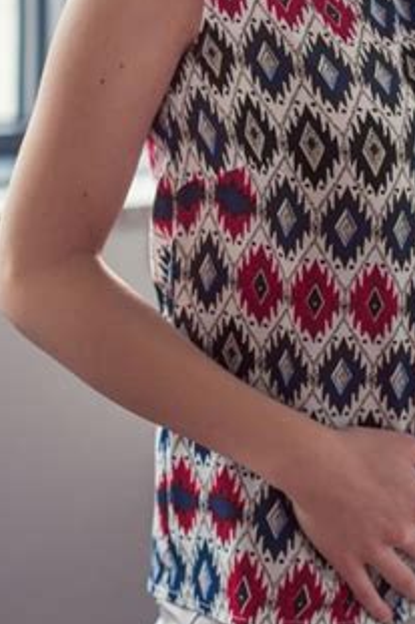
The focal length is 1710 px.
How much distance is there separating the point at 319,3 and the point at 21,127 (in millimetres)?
903

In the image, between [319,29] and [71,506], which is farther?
[71,506]

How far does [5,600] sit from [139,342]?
0.78 metres

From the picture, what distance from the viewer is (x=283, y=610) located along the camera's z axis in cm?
106

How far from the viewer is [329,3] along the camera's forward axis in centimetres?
104

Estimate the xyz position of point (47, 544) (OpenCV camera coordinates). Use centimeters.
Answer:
(-16, 23, 175)

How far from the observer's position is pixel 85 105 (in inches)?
39.3

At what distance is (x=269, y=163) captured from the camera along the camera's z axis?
102cm

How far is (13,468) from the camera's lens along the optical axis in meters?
1.72

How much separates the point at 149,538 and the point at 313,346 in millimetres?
761

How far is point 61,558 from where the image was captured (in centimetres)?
176

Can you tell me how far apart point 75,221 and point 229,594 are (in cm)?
25

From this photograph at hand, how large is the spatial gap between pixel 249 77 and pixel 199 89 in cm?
3

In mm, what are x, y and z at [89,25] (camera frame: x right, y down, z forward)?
(-69, -166, 990)

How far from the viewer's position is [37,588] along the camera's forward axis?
176 cm

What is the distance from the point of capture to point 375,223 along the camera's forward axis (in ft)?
3.38

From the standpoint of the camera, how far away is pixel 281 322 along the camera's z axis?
105cm

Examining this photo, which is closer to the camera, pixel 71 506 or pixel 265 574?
pixel 265 574

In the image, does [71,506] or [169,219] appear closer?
[169,219]

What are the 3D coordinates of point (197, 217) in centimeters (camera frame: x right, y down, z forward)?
(-1, -6, 104)

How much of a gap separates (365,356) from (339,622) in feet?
0.53
